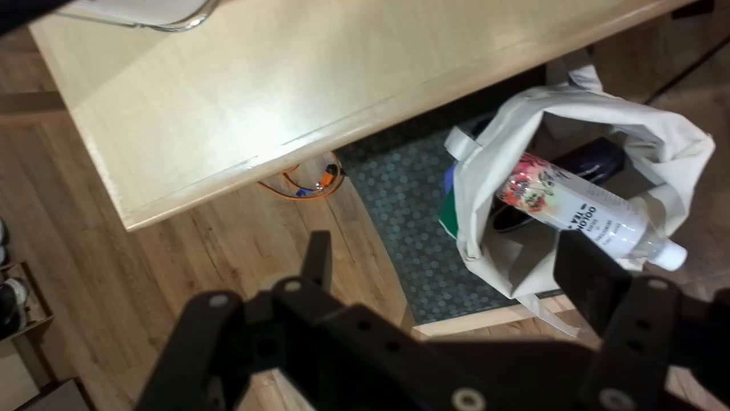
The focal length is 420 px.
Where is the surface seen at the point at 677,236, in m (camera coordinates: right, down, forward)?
(0.856, 0.082, 1.159)

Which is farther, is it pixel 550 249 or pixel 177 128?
pixel 550 249

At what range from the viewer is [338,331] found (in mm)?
90

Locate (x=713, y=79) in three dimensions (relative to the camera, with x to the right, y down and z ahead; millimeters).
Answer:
(844, -311, 1021)

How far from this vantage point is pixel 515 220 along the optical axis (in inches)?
23.05

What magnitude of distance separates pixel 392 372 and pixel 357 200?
4.008ft

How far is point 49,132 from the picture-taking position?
1567 mm

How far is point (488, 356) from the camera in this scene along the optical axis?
0.092 meters

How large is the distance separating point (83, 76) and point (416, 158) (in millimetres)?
482

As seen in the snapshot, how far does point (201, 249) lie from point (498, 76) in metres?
1.358

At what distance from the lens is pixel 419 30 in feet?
1.310

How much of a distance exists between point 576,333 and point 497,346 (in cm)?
74.2

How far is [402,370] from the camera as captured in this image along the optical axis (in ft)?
0.256

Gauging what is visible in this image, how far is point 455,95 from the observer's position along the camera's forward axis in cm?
40.4

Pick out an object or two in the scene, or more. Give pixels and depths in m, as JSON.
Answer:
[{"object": "table", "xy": [228, 103], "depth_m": 0.463}, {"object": "bottle", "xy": [575, 206], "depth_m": 0.475}, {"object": "cloth bag", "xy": [645, 114], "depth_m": 0.427}]

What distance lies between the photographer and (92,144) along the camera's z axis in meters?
0.523

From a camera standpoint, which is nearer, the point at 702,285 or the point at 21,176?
the point at 702,285

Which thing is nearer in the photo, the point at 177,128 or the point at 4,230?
the point at 177,128
